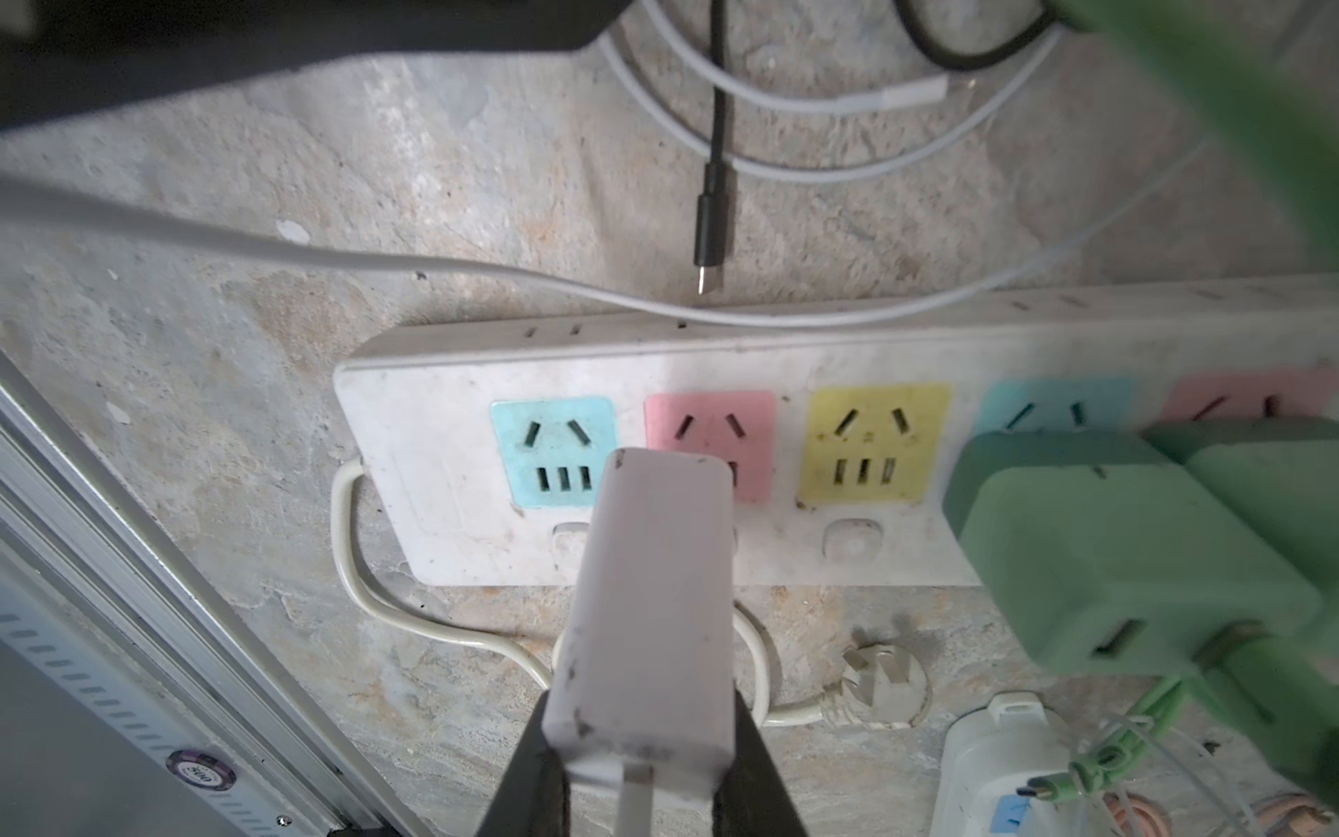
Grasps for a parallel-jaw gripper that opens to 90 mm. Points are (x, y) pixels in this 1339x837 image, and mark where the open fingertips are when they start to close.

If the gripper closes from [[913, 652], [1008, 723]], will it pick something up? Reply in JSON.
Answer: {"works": false, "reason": "finger_hits_object"}

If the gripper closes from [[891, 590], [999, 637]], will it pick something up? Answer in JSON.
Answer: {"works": false, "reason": "misses"}

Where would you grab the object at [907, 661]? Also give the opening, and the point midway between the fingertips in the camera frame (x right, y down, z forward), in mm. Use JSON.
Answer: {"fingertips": [[822, 641], [937, 706]], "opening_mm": 68, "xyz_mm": [103, 91, 203]}

